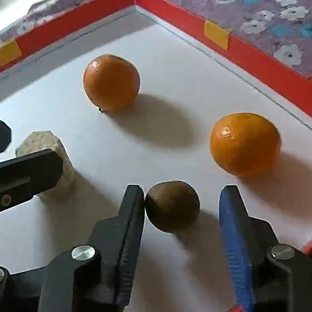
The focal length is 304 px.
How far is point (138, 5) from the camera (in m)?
0.279
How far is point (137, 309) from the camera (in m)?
0.111
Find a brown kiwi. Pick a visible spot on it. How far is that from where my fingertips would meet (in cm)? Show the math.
Where the fingertips would meet: pixel (179, 202), depth ≈ 12.9 cm
Brown kiwi: pixel (173, 205), depth ≈ 11.9 cm
Ahead = object depth − fingertip depth = 11.9 − 12.9 = -1.0 cm
Right of the fingertips ≈ -0.3 cm
Down from the fingertips ≈ -0.1 cm
Straight-line distance = √(ahead² + right² + down²) = √((-1.0)² + (-0.3)² + (-0.1)²) = 1.0 cm
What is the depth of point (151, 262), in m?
0.125
